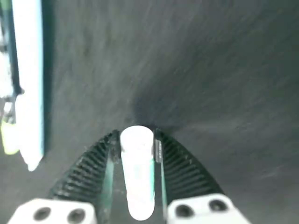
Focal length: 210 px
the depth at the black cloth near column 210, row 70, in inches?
~4.2 inches.

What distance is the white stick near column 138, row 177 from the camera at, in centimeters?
~12.8 centimeters.

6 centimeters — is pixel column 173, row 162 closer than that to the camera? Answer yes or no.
No.

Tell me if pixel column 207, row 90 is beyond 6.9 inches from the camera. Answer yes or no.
No.

